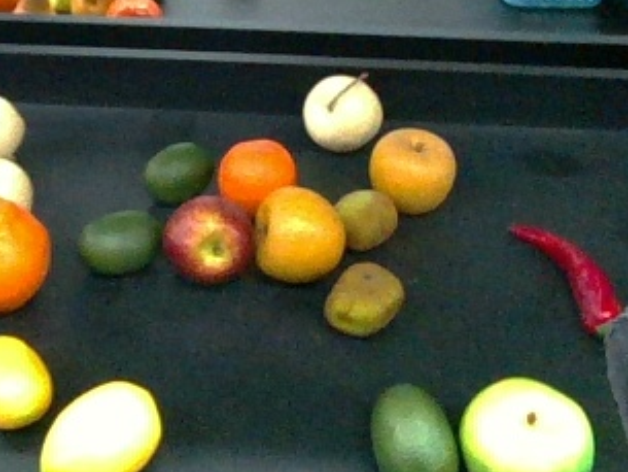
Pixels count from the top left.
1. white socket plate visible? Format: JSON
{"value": false}
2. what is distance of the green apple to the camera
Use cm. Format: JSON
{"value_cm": 60.0}
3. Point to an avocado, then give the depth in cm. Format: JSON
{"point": [414, 442], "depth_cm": 60.1}
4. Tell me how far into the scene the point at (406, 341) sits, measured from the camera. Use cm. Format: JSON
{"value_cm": 74.3}
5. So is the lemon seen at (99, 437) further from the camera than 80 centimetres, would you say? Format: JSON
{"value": false}
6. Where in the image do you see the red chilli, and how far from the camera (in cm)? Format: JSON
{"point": [567, 268], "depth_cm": 83.8}
